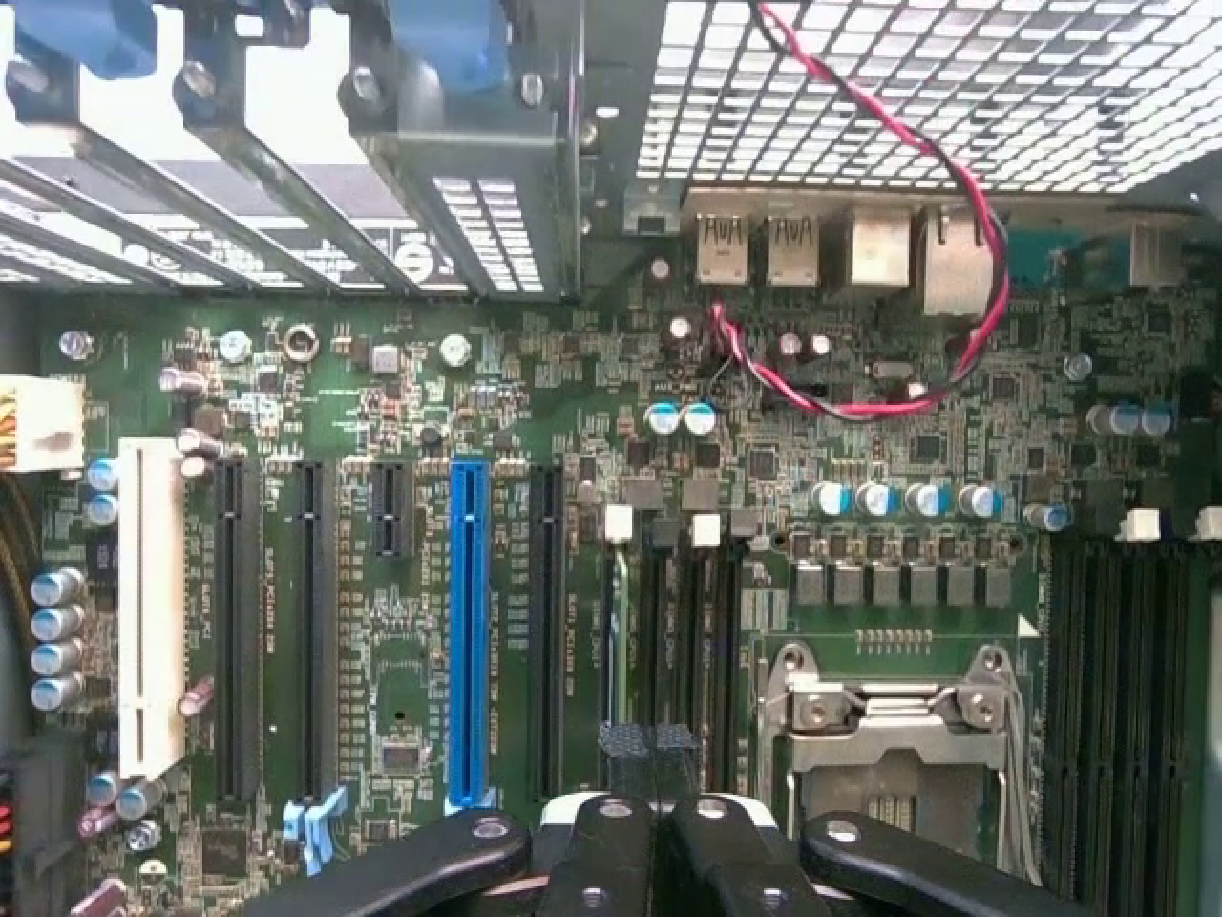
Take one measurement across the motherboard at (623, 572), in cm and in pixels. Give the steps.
Physical span ≈ 26.8 cm
Opposite edges: (83, 607), (1050, 546)
Span in pixels = √((1050 - 83)² + (607 - 546)²) = 969 px
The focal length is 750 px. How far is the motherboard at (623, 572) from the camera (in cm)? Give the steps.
Distance = focal length × physical span / span in pixels = 750 × 26.8 / 969 = 20.7 cm
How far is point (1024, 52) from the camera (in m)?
0.11
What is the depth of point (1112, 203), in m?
0.17
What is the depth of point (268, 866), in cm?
20.6
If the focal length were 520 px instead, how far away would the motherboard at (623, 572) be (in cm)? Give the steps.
Distance = focal length × physical span / span in pixels = 520 × 26.8 / 969 = 14.4 cm
